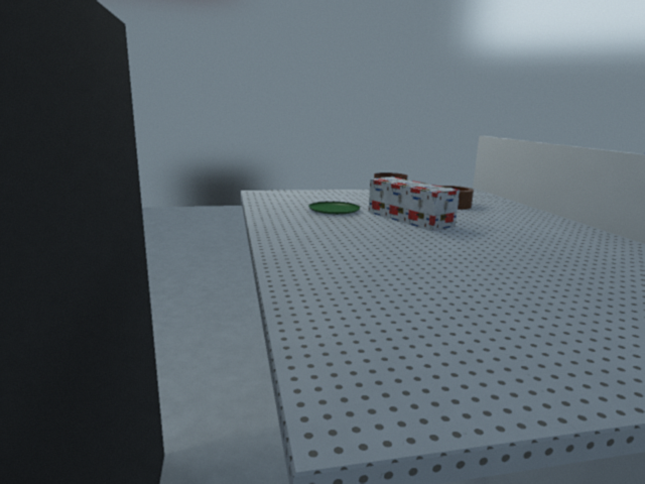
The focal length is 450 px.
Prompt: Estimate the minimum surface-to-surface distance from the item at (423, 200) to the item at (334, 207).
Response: About 2 centimetres

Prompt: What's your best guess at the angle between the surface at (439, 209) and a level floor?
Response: About 90°

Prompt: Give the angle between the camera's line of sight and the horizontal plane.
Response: About 17°

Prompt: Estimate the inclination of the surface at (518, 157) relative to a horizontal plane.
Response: About 90°

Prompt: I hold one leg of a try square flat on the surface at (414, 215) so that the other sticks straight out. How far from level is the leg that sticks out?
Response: About 0°

